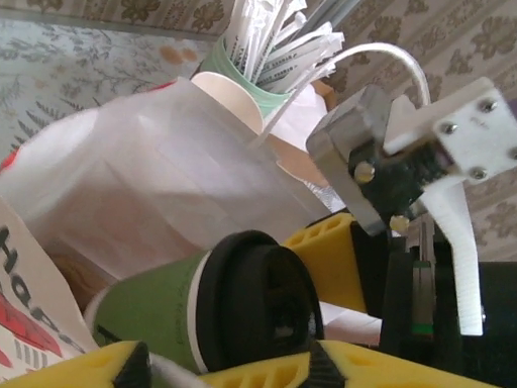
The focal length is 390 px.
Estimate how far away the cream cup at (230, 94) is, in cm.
40.0
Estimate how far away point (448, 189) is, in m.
0.11
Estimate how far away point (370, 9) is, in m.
0.79
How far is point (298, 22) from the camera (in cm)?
46.0
